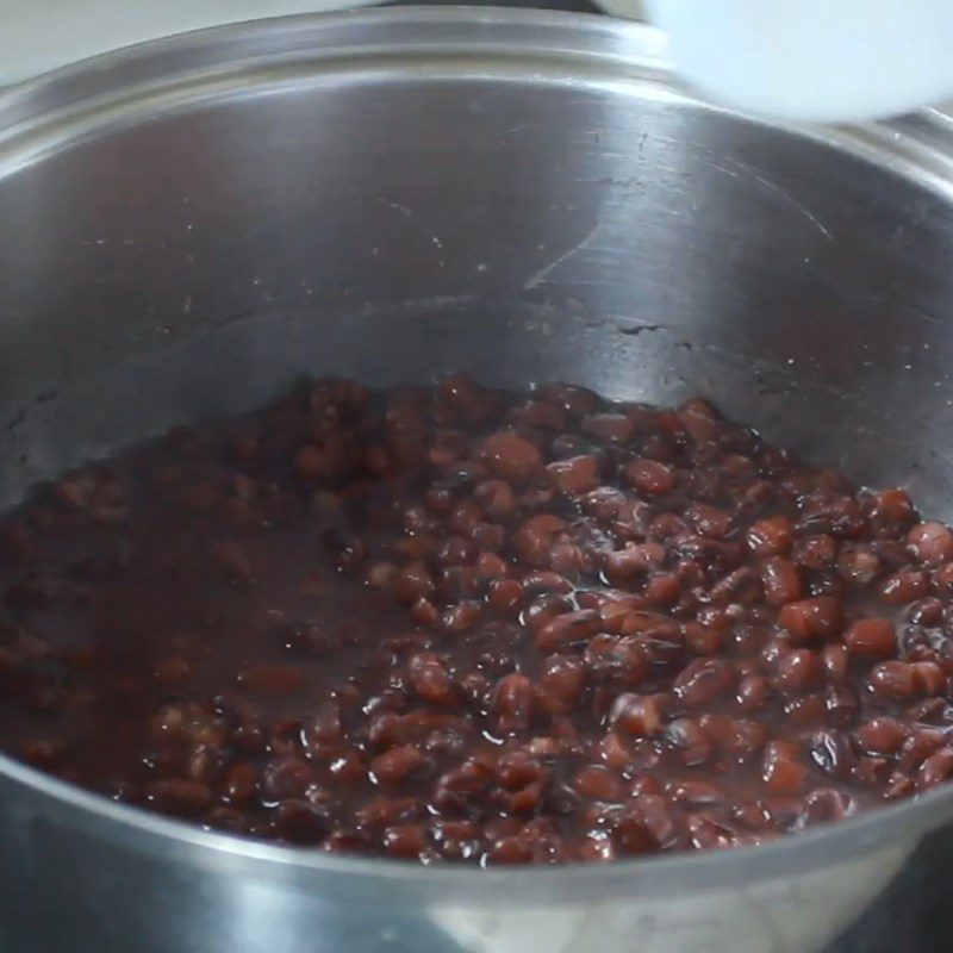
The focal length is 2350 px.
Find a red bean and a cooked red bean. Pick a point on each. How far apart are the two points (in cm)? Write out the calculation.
Red bean: at (567, 630), depth ≈ 38.1 cm
Cooked red bean: at (811, 618), depth ≈ 38.8 cm
Gap in the image plane ≈ 4.1 cm
Depth gap = 38.8 - 38.1 = 0.7 cm
Total distance = √(gap in the image plane² + depth gap²) = √(4.1² + 0.7²) = 4.2 cm
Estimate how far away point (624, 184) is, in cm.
41.1
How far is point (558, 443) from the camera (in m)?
0.422
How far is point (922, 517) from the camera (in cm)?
41.0
